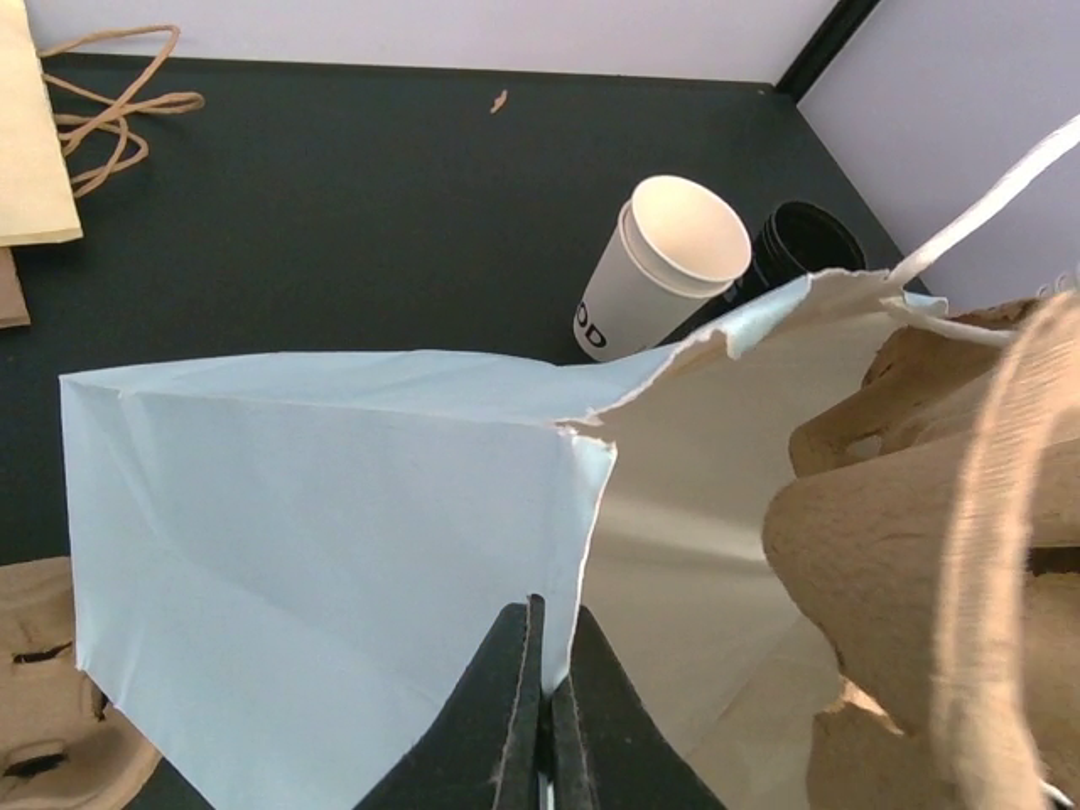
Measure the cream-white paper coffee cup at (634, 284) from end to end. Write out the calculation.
Real size ≈ 14.1 cm
Opposite edges: (578, 341), (720, 199)
Apparent size = √((720 − 578)² + (341 − 199)²) = 201 px
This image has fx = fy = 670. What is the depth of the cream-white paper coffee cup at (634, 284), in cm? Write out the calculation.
Depth = focal length × real size ÷ apparent size = 670 × 14.1 ÷ 201 = 47.0 cm
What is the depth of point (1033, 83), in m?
0.652
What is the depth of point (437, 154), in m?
0.555
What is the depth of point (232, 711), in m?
0.162
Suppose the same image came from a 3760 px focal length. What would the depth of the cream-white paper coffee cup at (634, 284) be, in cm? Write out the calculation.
Depth = focal length × real size ÷ apparent size = 3760 × 14.1 ÷ 201 = 263.8 cm
